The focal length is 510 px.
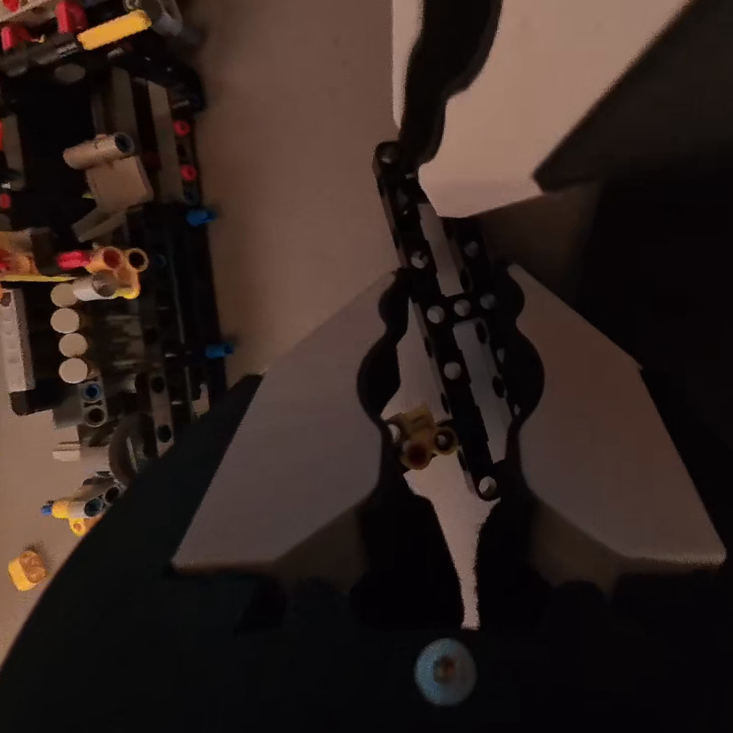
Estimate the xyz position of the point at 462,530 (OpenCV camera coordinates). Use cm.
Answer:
(3.5, 5.1, 16.7)

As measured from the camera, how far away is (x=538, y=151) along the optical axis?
0.07 meters

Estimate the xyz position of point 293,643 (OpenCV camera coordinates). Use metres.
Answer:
(-0.006, 0.027, 0.057)

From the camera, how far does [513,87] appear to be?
0.212 ft

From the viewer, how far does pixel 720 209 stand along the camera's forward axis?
101mm

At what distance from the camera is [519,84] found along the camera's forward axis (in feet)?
0.21

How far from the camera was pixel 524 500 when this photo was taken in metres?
0.07

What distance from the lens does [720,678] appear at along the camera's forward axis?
0.154 feet

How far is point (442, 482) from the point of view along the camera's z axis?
168 millimetres

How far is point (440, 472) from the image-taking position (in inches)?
6.61

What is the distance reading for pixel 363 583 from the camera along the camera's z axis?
17.5cm

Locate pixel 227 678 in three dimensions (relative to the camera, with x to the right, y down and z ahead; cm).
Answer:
(-1.2, 2.9, 5.6)
